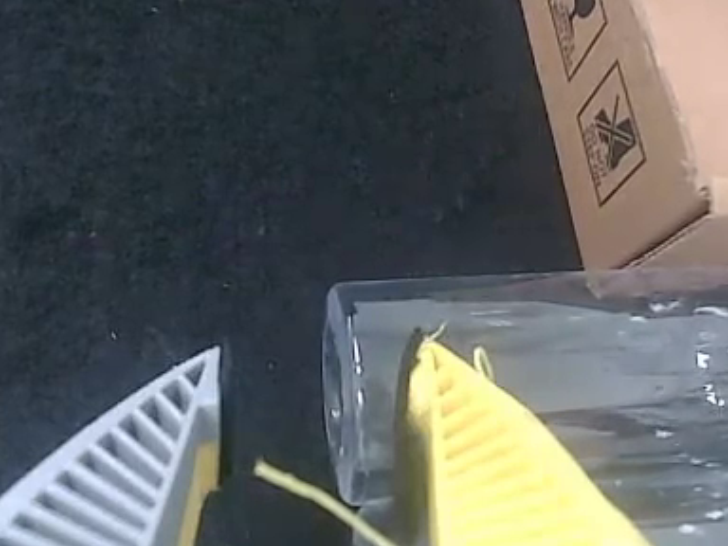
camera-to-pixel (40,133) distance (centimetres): 21.0
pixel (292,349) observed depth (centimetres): 19.7
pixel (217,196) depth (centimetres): 21.0
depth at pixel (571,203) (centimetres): 22.0
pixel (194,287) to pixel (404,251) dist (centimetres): 5.1
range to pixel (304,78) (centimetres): 22.5
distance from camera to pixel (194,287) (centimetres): 20.0
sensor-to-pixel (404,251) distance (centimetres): 20.9
